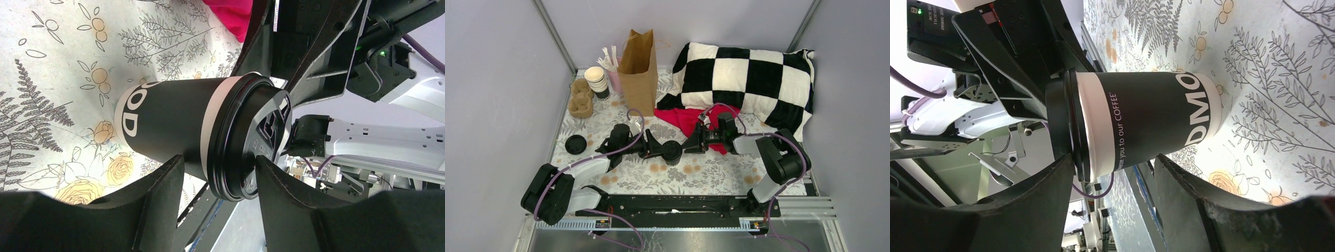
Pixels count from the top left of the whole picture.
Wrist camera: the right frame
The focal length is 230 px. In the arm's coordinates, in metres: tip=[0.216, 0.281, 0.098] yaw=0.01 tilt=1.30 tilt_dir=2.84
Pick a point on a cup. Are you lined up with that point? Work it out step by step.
Cup: at (1146, 121)
Going straight down, the gripper lands at: (1128, 153)
Gap right in the picture: about -0.004 m
Gap up in the picture: about 0.020 m
Picture right, in the arm's axes = (cos(yaw), sin(yaw)) = (cos(0.01), sin(0.01)) = (1.000, 0.010)
Picture up, in the arm's axes = (-sin(yaw), cos(yaw)) = (-0.010, 1.000)
Move = gap right * picture right + gap up * picture up = -0.004 * (1.000, 0.010) + 0.020 * (-0.010, 1.000) = (-0.004, 0.020) m
Target = tip + move = (0.216, 0.281) + (-0.004, 0.020) = (0.212, 0.301) m
Distance to move = sqrt((-0.004)^2 + 0.020^2) = 0.02040 m
Lined up (within 0.02 m)? 0.02040 >= 0.02, so no
